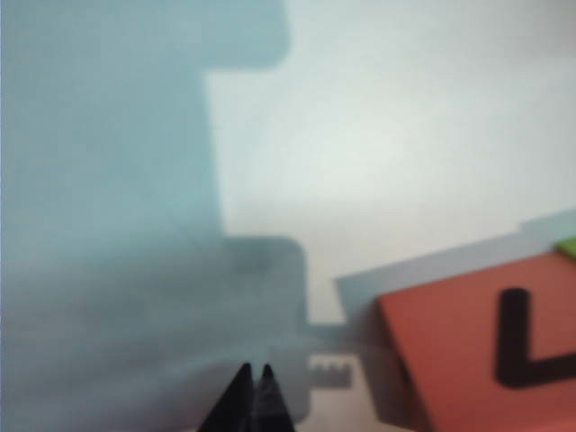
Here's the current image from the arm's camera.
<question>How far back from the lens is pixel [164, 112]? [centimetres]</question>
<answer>9.9 cm.</answer>
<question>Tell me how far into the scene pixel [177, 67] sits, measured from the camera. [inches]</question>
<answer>3.8 in.</answer>
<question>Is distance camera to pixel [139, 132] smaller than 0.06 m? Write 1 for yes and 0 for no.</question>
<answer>0</answer>
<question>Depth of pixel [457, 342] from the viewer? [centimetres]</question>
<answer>8.7 cm.</answer>
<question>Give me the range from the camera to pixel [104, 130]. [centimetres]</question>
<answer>10.0 cm.</answer>
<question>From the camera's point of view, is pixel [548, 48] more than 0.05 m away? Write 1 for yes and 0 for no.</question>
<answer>1</answer>
